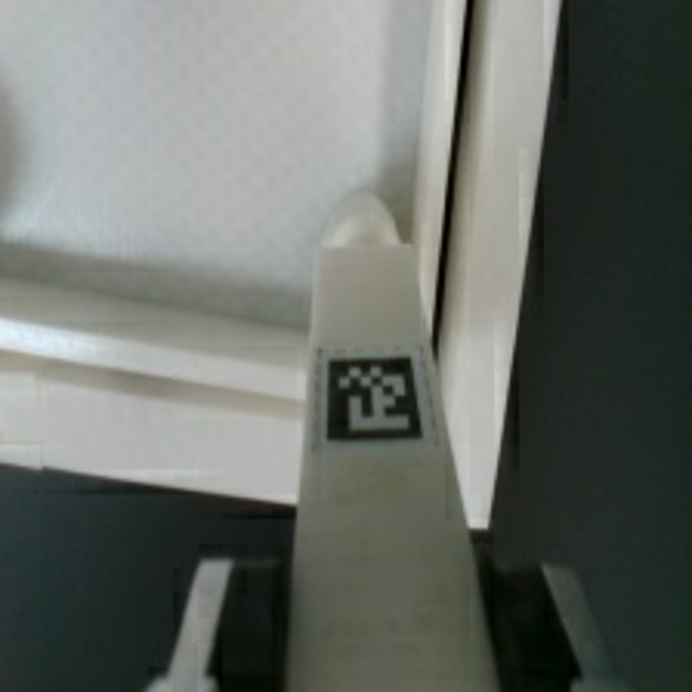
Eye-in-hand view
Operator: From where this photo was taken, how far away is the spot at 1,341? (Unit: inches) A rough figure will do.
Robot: 7 inches or so.
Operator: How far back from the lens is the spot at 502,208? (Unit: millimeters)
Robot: Approximately 165 millimeters.
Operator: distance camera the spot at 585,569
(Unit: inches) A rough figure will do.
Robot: 9 inches, roughly.
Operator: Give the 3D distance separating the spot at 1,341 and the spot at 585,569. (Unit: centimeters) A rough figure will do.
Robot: It comes to 25 centimeters.
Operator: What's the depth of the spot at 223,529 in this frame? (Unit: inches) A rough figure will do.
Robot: About 9 inches from the camera.
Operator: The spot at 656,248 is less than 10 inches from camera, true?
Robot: yep
